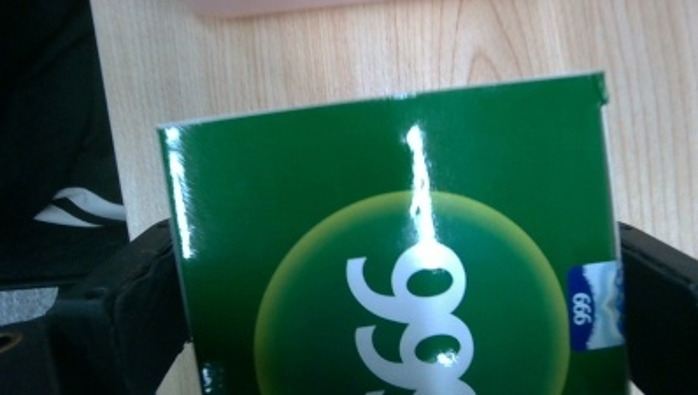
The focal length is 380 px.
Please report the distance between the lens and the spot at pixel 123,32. Roughly 5.2 inches from the viewpoint.
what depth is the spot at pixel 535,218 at It's 2.7 inches away.
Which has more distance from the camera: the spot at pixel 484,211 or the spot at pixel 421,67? My answer is the spot at pixel 421,67.
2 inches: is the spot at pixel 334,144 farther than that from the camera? yes
